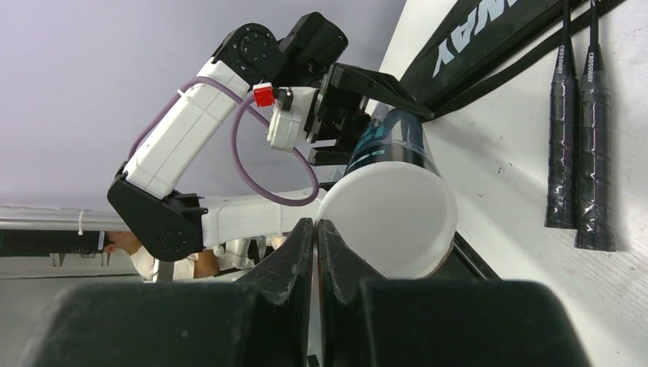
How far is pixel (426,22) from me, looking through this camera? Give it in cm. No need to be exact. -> I'd say 58 centimetres.
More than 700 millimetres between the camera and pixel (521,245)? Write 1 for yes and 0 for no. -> 0
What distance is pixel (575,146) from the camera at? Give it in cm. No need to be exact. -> Approximately 33 centimetres.
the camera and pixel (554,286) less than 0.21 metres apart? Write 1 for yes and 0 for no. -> 0
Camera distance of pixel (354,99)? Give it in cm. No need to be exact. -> Roughly 39 centimetres from the viewpoint.
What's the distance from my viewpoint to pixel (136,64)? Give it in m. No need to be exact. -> Around 0.60 metres.
